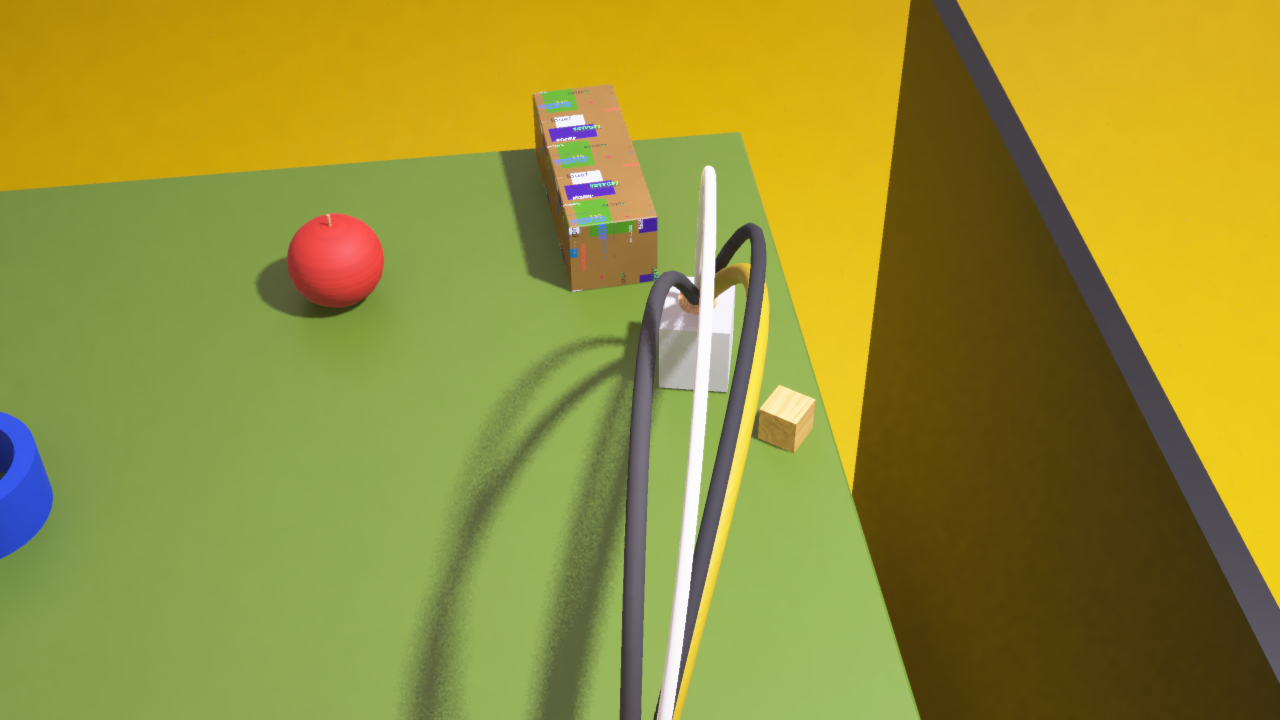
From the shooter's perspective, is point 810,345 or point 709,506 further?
point 810,345

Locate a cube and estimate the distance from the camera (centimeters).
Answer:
(786, 418), 114.6 centimeters

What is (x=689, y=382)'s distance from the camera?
1203 millimetres

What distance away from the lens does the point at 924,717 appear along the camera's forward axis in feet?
5.191

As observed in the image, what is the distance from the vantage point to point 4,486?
107.7cm

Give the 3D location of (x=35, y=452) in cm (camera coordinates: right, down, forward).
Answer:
(-40.6, 6.2, 110.1)

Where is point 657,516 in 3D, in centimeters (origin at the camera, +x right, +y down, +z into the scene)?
(1.2, 10.7, 111.8)

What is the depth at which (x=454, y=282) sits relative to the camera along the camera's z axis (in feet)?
4.276

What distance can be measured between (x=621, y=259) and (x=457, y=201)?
0.181 m

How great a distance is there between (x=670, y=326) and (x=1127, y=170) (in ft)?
5.396

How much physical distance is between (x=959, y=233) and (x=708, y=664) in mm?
467

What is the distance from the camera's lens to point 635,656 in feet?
2.630

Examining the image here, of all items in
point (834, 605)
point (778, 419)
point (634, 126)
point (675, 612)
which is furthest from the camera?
point (634, 126)

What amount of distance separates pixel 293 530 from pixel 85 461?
0.560ft

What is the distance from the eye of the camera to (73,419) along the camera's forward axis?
119.1 centimetres

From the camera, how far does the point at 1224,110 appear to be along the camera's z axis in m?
2.729

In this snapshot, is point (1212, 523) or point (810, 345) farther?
point (810, 345)

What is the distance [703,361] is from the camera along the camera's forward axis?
832 mm
